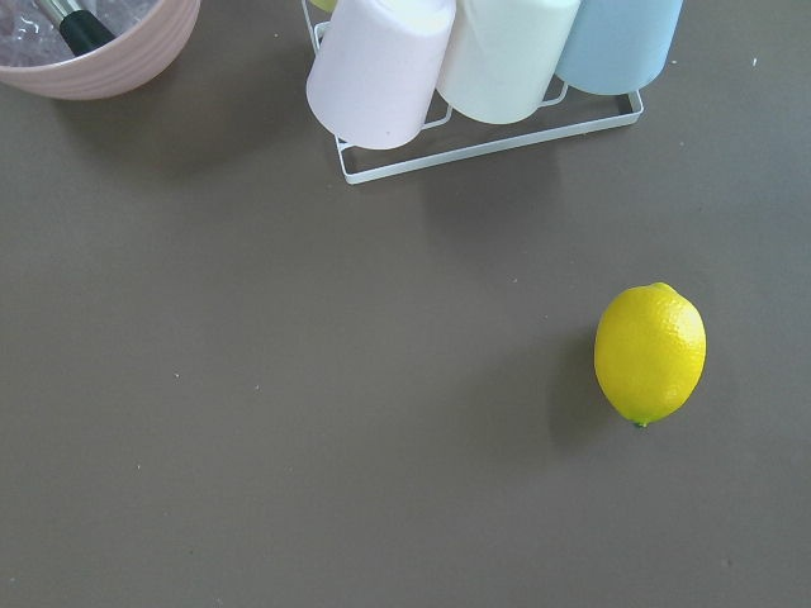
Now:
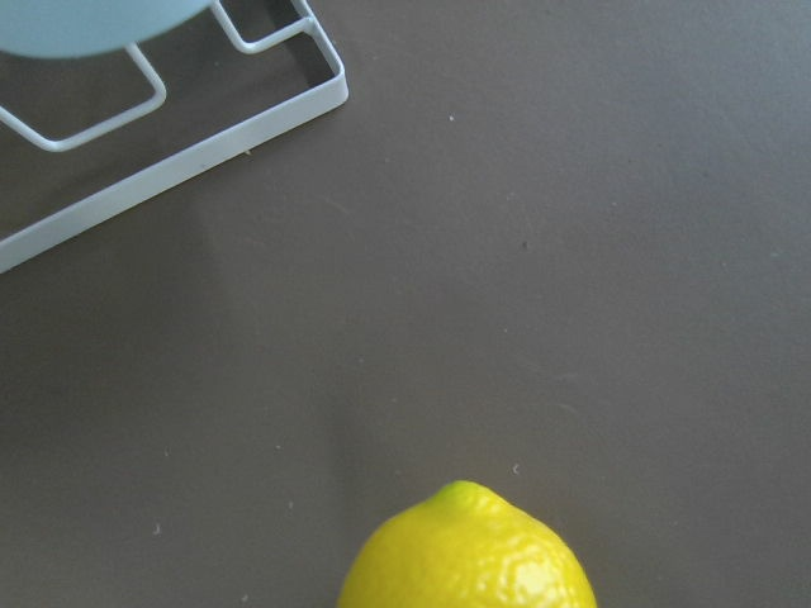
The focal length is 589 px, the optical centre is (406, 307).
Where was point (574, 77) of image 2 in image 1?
[746, 140]
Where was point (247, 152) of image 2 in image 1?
[584, 134]
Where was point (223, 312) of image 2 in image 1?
[560, 201]
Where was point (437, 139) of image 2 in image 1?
[673, 152]
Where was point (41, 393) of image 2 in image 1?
[476, 213]
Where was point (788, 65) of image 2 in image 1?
out of view
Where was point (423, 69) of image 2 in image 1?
[675, 117]
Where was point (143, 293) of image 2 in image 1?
[526, 184]
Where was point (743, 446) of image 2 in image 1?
[775, 320]
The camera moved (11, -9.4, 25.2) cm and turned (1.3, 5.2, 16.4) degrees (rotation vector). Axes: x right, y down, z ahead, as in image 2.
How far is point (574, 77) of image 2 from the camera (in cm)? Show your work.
In image 1: (746, 140)
Lens distortion: small
Corrected for the turn = (746, 140) rotated by (-1.3, -5.2, -16.4) degrees = (622, 84)
Parallax in x = 622 − 574 = 48 px
Pixels from centre = 622 − 406 = 216 px
Depth = (focal length × move right − pixels from centre × move ahead) ÷ parallax = (589 × 11 − 216 × 25.2) ÷ 48 = (6479 − 5443.2) ÷ 48 = 1035.8 ÷ 48 = 21.6 cm
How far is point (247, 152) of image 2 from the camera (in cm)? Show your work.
In image 1: (584, 134)
Lens distortion: small
Corrected for the turn = (584, 134) rotated by (-1.3, -5.2, -16.4) degrees = (475, 117)
Parallax in x = 475 − 247 = 228 px
Pixels from centre = 475 − 406 = 69 px
Depth = (focal length × move right − pixels from centre × move ahead) ÷ parallax = (589 × 11 − 69 × 25.2) ÷ 228 = (6479 − 1738.8) ÷ 228 = 4740.2 ÷ 228 = 20.8 cm
